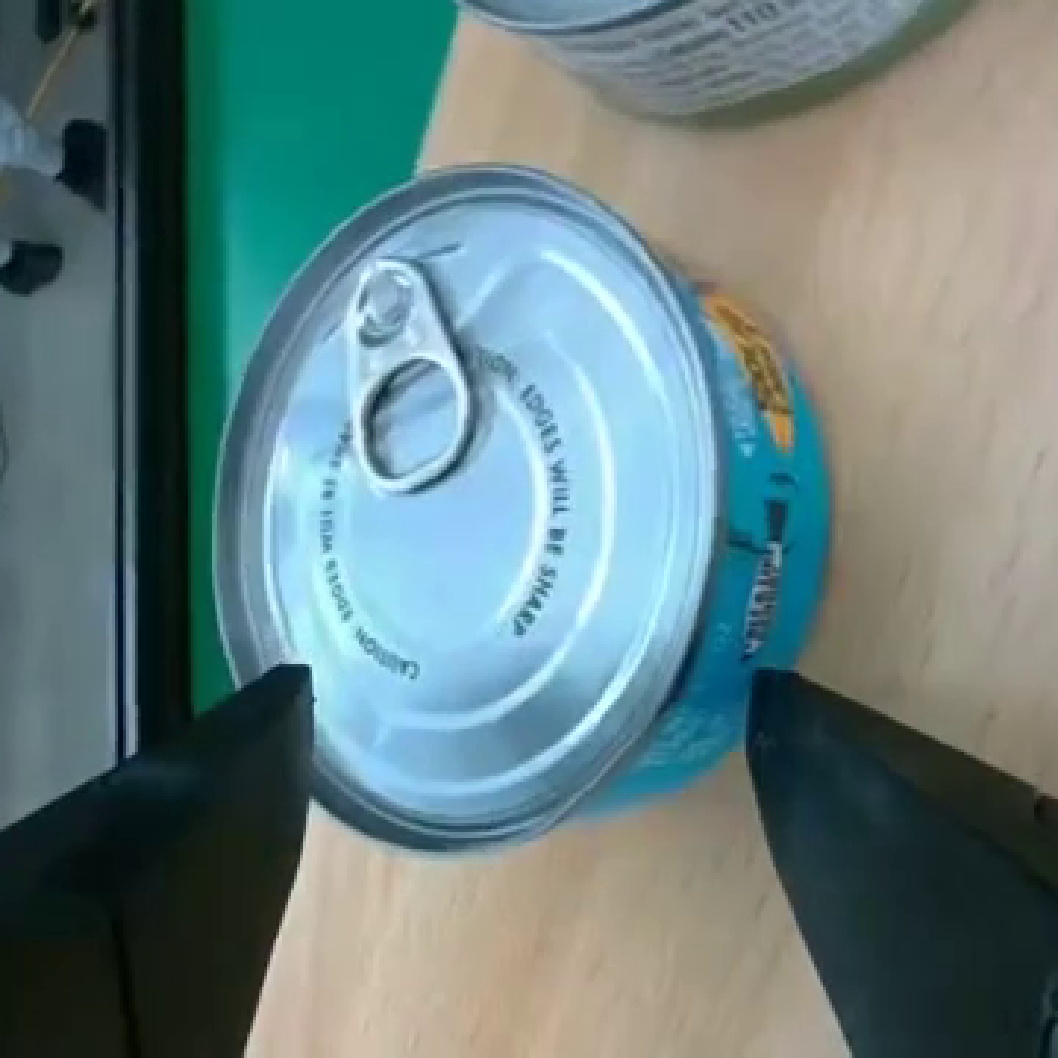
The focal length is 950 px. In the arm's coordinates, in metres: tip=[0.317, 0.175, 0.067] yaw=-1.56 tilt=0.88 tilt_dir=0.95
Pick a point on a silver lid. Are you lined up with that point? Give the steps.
Silver lid: at (468, 539)
Spot straight below the gripper: (542, 701)
Offset right in the picture ~ -0.006 m
Offset up in the picture ~ 0.019 m
Picture right, in the arm's axes = (cos(yaw), sin(yaw)) = (cos(-1.56), sin(-1.56)) = (0.011, -1.000)
Picture up, in the arm's axes = (-sin(yaw), cos(yaw)) = (1.000, 0.011)
Move = offset right * picture right + offset up * picture up = -0.006 * (0.011, -1.000) + 0.019 * (1.000, 0.011) = (0.019, 0.006) m
New position = tip + move = (0.317, 0.175) + (0.019, 0.006) = (0.336, 0.181) m
Length of the move = sqrt(0.019**2 + 0.006**2) = 0.01992 m
Lined up (within 0.02 m)? 0.01992 < 0.02, so yes
